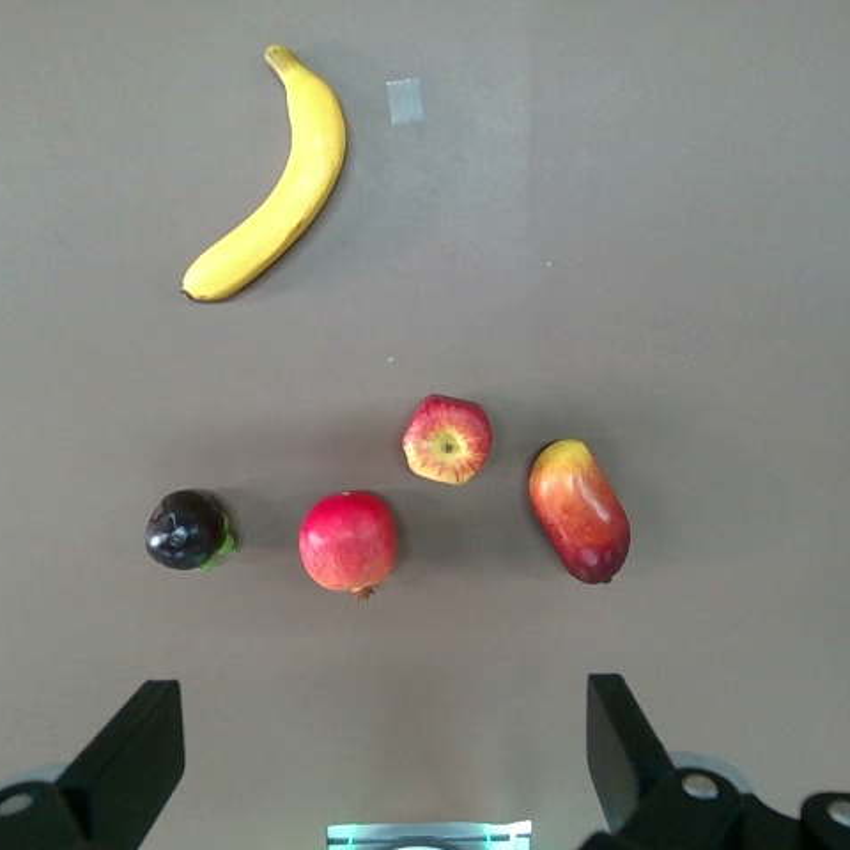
The elongated red-yellow fruit is approximately 59 mm in width.
The real width of the apple near [448, 438] is roughly 62 mm.
The overall length of the elongated red-yellow fruit works out to 111 mm.
